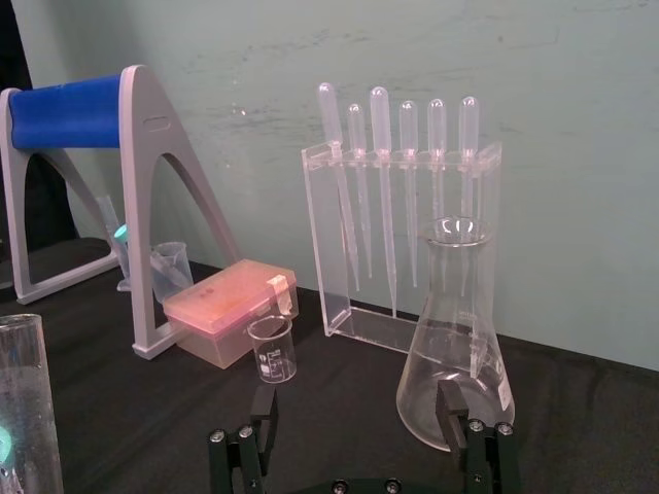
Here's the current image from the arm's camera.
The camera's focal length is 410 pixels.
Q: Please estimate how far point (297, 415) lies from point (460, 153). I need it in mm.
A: That's roughly 238 mm.
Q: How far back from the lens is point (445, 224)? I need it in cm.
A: It's 26.1 cm away.
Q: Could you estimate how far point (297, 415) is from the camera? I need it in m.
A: Its depth is about 0.324 m.
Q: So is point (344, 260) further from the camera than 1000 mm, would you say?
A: No.
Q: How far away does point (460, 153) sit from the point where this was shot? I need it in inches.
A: Close to 11.6 in.
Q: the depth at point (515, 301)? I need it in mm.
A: Its depth is about 633 mm.
